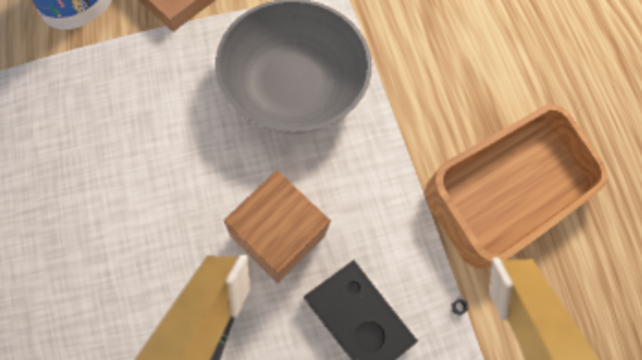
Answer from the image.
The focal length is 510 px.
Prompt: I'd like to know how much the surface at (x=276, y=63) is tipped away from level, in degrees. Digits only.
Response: 0

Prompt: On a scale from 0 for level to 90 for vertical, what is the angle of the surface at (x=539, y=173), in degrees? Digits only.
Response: 0

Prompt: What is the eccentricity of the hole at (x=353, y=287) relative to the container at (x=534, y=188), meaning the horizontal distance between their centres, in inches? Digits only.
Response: 5

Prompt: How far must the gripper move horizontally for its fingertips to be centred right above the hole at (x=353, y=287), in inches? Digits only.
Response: 1

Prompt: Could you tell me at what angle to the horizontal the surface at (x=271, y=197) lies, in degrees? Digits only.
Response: 0

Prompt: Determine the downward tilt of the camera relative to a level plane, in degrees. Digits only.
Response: 70

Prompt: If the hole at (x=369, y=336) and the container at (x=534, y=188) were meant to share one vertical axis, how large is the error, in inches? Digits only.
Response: 6

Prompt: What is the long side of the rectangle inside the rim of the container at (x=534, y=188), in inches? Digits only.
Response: 5

